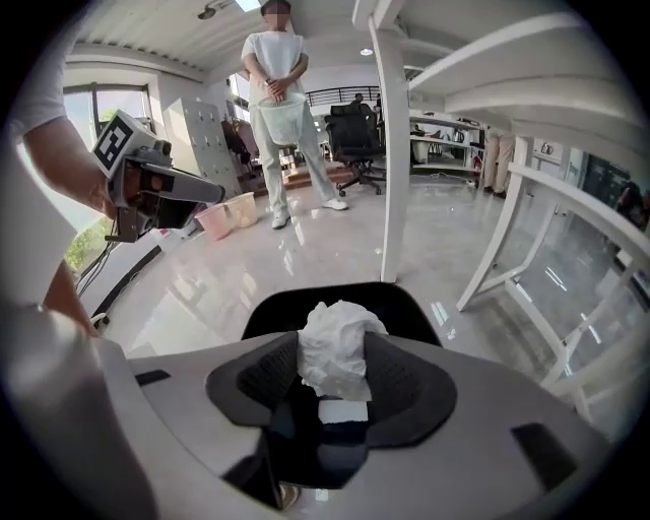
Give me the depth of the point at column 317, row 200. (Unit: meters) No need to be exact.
~1.58 meters
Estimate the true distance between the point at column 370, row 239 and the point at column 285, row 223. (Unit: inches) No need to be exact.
~27 inches
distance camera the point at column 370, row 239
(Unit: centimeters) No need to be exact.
~80 centimeters
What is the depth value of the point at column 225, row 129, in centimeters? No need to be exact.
~208 centimeters
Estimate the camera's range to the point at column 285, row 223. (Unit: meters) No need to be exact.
~1.17 meters
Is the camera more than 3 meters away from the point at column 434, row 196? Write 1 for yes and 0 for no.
0
